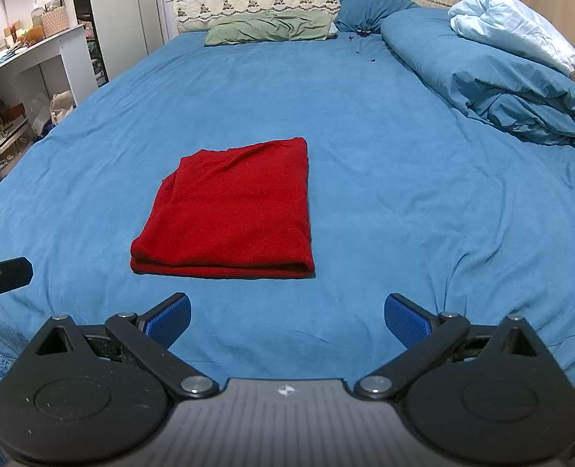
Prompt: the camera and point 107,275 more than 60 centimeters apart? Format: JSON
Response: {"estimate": false}

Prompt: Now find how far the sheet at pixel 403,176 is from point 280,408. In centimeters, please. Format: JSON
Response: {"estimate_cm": 54.2}

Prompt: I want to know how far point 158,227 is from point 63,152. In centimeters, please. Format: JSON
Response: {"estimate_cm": 49.1}

